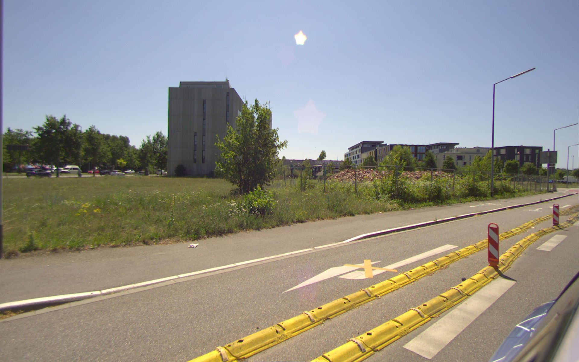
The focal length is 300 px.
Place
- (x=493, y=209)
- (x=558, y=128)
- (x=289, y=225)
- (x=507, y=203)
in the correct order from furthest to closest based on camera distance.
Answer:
(x=558, y=128)
(x=507, y=203)
(x=493, y=209)
(x=289, y=225)

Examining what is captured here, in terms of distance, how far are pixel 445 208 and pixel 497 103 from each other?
13236 mm

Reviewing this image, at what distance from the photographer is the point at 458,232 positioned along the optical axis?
8388 millimetres

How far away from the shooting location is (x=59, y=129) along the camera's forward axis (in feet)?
167

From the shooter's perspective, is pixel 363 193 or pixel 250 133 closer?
pixel 250 133

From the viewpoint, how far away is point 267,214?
882 centimetres

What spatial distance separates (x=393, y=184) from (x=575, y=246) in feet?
26.5

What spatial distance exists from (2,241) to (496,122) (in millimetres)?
27004

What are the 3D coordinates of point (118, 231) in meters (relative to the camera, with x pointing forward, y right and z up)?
(6.36, -3.54, -1.11)

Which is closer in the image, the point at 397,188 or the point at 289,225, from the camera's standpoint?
the point at 289,225

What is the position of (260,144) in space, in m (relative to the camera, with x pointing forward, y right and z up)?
(17.15, -1.47, 1.84)

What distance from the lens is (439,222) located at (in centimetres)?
1030

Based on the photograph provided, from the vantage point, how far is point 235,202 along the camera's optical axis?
9.03 meters

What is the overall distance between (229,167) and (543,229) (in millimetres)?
13116

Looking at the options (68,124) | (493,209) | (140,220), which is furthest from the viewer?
(68,124)

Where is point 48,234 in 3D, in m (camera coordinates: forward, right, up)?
(5.99, -4.75, -1.10)

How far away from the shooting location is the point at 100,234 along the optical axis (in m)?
6.35

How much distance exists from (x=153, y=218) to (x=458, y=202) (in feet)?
54.3

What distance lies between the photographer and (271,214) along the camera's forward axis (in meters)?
9.08

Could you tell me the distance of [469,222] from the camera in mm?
10580

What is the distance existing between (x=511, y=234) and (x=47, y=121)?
64587mm

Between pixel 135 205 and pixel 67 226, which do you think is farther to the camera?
pixel 135 205

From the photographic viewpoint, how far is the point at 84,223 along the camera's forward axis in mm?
6954
